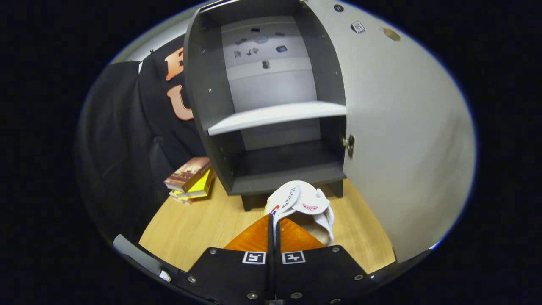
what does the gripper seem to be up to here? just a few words putting a white item in the cabinet
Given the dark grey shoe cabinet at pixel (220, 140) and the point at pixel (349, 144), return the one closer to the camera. It looks like the point at pixel (349, 144) is nearer.
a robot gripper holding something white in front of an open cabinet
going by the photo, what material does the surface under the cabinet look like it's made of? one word wood
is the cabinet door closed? no, the door is swung wide open.
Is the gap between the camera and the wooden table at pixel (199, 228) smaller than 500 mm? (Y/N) Y
